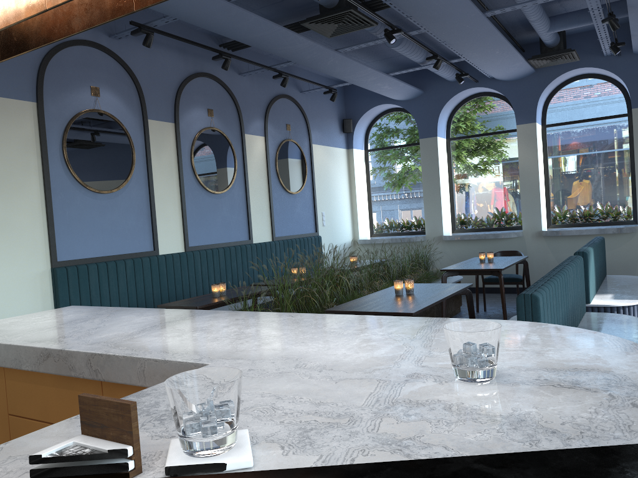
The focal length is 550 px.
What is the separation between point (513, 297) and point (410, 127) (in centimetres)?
360

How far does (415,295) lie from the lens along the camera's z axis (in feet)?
14.6

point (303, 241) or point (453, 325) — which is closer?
point (453, 325)

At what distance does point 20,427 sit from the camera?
1.83 m

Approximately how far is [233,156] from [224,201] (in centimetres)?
64

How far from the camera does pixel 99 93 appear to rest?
18.5 feet

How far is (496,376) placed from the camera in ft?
3.54

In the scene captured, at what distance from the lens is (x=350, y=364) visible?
124cm

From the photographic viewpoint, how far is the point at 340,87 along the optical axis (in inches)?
399

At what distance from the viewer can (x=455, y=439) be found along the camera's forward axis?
797mm

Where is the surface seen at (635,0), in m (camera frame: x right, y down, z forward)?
(3.22, -2.43, 5.62)

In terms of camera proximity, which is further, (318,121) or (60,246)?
(318,121)

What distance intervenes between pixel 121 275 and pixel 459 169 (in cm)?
627

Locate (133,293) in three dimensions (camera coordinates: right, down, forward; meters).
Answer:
(-1.96, 0.58, 5.83)

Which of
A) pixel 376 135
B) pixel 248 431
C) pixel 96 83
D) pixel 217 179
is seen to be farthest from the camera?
pixel 376 135

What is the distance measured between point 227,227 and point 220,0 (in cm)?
306

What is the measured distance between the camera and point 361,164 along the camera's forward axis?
10484 mm

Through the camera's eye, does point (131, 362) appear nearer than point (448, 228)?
Yes

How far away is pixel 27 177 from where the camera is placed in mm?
4972

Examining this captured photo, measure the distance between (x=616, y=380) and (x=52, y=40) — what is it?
7.34 feet

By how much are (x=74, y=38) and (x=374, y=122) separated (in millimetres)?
6128

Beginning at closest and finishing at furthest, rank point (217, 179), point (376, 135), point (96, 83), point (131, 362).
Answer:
point (131, 362) < point (96, 83) < point (217, 179) < point (376, 135)

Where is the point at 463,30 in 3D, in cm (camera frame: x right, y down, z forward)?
(160, -229, 608)
